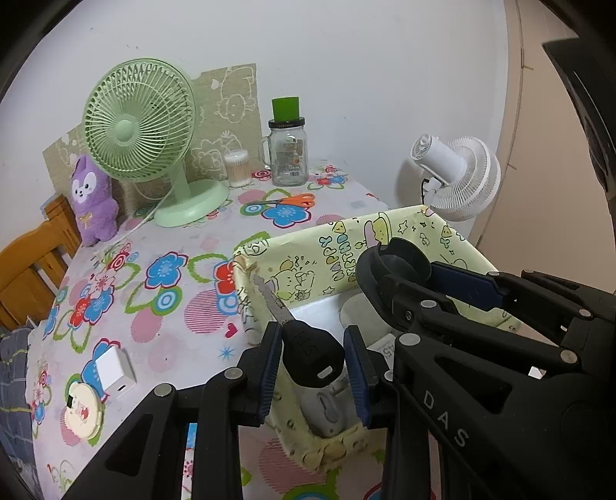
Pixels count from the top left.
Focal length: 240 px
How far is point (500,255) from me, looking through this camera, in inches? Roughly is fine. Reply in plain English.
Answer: Somewhere near 36 inches.
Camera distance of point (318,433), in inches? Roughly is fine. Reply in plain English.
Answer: Somewhere near 5 inches.
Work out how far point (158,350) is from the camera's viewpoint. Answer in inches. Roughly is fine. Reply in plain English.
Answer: 8 inches from the camera.
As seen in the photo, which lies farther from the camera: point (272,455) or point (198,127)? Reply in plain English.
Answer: The more distant is point (198,127).
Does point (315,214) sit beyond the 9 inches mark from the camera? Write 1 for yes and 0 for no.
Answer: 1
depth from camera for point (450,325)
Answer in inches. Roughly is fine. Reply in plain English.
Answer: I'd estimate 3 inches.
